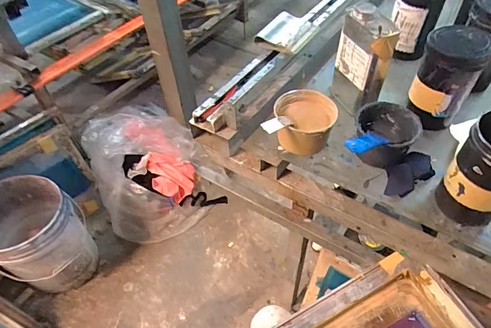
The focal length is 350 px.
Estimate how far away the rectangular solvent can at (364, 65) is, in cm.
71.5
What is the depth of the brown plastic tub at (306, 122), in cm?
68.9
